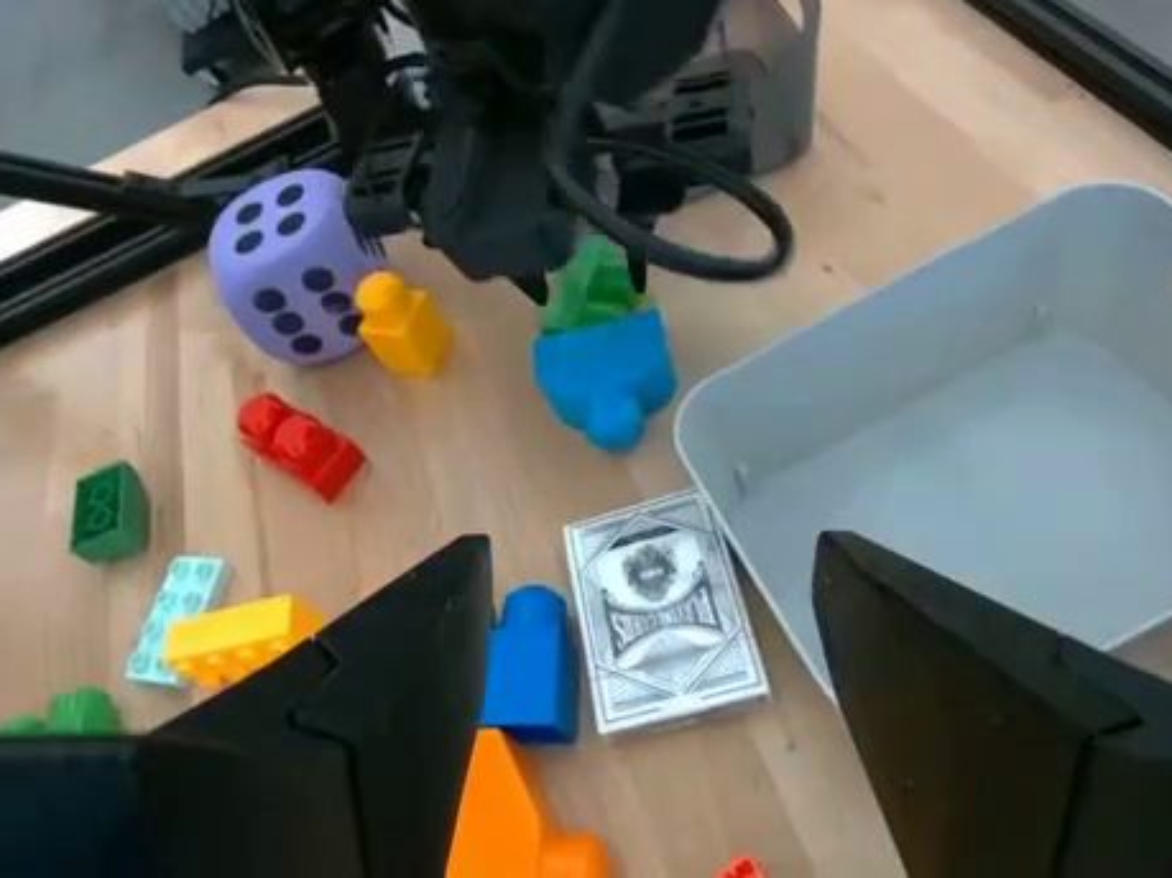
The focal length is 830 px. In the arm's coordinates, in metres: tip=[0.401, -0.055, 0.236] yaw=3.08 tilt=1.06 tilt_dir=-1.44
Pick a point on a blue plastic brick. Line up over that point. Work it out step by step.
Blue plastic brick: pixel (603, 368)
Going straight down, the gripper lands at: (814, 872)
Gap right in the image ≈ -0.056 m
Gap up in the image ≈ 0.203 m
Image right, in the arm's axes = (cos(yaw), sin(yaw)) = (cos(3.08), sin(3.08)) = (-0.998, 0.062)
Image up, in the arm's axes = (-sin(yaw), cos(yaw)) = (-0.062, -0.998)
Move = gap right × image right + gap up × image up = -0.056 × (-0.998, 0.062) + 0.203 × (-0.062, -0.998) = (0.043, -0.206) m
Target = tip + move = (0.401, -0.055) + (0.043, -0.206) = (0.444, -0.261) m
Length of the move = √(0.043² + (-0.206)²) = 0.210 m
Lined up before the move (within 0.02 m)? 0.210 ≥ 0.02, so no
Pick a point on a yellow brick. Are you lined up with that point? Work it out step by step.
Yellow brick: pixel (223, 644)
Going straight down, the gripper lands at: (814, 872)
Gap right in the image ≈ -0.234 m
Gap up in the image ≈ 0.094 m
Image right, in the arm's axes = (cos(yaw), sin(yaw)) = (cos(3.08), sin(3.08)) = (-0.998, 0.062)
Image up, in the arm's axes = (-sin(yaw), cos(yaw)) = (-0.062, -0.998)
Move = gap right × image right + gap up × image up = -0.234 × (-0.998, 0.062) + 0.094 × (-0.062, -0.998) = (0.228, -0.108) m
Target = tip + move = (0.401, -0.055) + (0.228, -0.108) = (0.629, -0.163) m
Length of the move = √(0.228² + (-0.108)²) = 0.252 m
Lined up (within 0.02 m)? 0.252 ≥ 0.02, so no
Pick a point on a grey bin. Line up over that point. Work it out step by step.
Grey bin: pixel (1017, 419)
Going straight down, the gripper lands at: (814, 872)
Gap right in the image ≈ 0.111 m
Gap up in the image ≈ 0.160 m
Image right, in the arm's axes = (cos(yaw), sin(yaw)) = (cos(3.08), sin(3.08)) = (-0.998, 0.062)
Image up, in the arm's axes = (-sin(yaw), cos(yaw)) = (-0.062, -0.998)
Move = gap right × image right + gap up × image up = 0.111 × (-0.998, 0.062) + 0.160 × (-0.062, -0.998) = (-0.121, -0.153) m
Target = tip + move = (0.401, -0.055) + (-0.121, -0.153) = (0.280, -0.208) m
Length of the move = √((-0.121)² + (-0.153)²) = 0.195 m
Lined up before the move (within 0.02 m)? 0.195 ≥ 0.02, so no
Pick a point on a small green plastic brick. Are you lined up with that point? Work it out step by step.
Small green plastic brick: pixel (111, 493)
Going straight down, the gripper lands at: (814, 872)
Gap right in the image ≈ -0.334 m
Gap up in the image ≈ 0.191 m
Image right, in the arm's axes = (cos(yaw), sin(yaw)) = (cos(3.08), sin(3.08)) = (-0.998, 0.062)
Image up, in the arm's axes = (-sin(yaw), cos(yaw)) = (-0.062, -0.998)
Move = gap right × image right + gap up × image up = -0.334 × (-0.998, 0.062) + 0.191 × (-0.062, -0.998) = (0.321, -0.211) m
Target = tip + move = (0.401, -0.055) + (0.321, -0.211) = (0.722, -0.266) m
Length of the move = √(0.321² + (-0.211)²) = 0.384 m
Lined up (within 0.02 m)? 0.384 ≥ 0.02, so no
